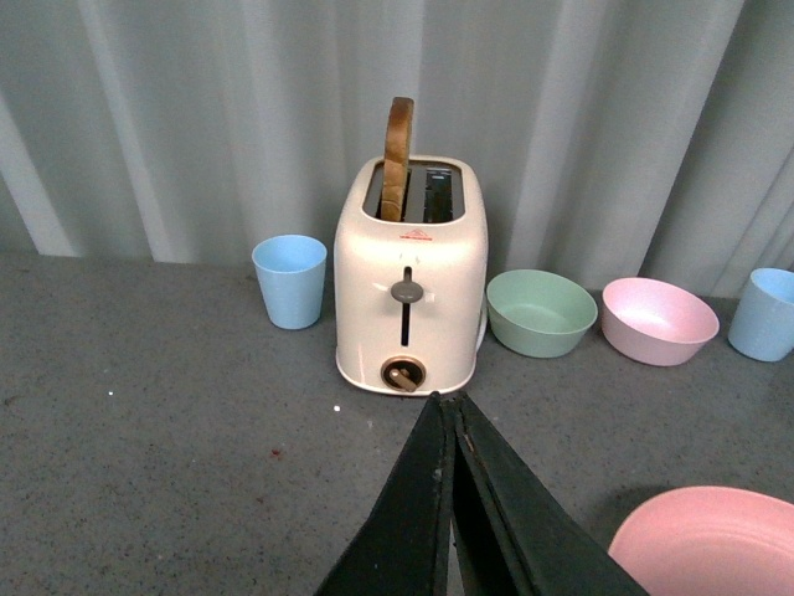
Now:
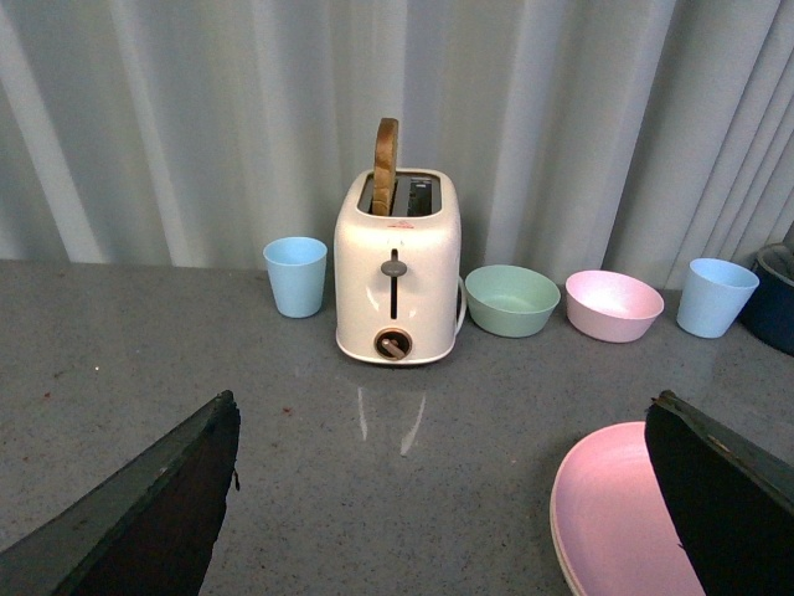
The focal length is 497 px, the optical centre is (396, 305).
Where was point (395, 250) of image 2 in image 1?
[408, 267]
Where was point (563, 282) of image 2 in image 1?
[598, 290]
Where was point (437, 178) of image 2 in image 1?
[457, 169]
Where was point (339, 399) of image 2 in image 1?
[338, 437]
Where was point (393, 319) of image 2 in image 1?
[404, 347]
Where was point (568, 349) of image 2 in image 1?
[605, 374]
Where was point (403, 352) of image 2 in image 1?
[415, 383]
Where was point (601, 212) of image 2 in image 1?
[645, 211]
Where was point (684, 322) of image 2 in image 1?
[737, 341]
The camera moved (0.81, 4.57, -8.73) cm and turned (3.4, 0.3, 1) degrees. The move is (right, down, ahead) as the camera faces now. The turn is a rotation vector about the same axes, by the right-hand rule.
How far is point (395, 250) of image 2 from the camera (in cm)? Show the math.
Same point in image 1: (408, 267)
Lens distortion: small
With the camera's turn undone = (408, 267) rotated by (-3.4, -0.3, -1) degrees = (405, 296)
Disparity in y = 296 - 250 = 46 px
Pixels from centre = 296 - 305 = -9 px
Depth = (focal length * move down - pixels from centre * move ahead) / disparity = (497 * 4.57 - (-9) * (-8.73)) / 46 = (2271.29 - 78.57) / 46 = 2192.72 / 46 = 47.7 cm
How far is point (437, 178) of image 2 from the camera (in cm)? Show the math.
Same point in image 1: (457, 169)
Lens distortion: small
With the camera's turn undone = (457, 169) rotated by (-3.4, -0.3, -1) degrees = (451, 199)
Disparity in y = 199 - 178 = 21 px
Pixels from centre = 199 - 305 = -106 px
Depth = (focal length * move down - pixels from centre * move ahead) / disparity = (497 * 4.57 - (-106) * (-8.73)) / 21 = (2271.29 - 925.38) / 21 = 1345.91 / 21 = 64.1 cm
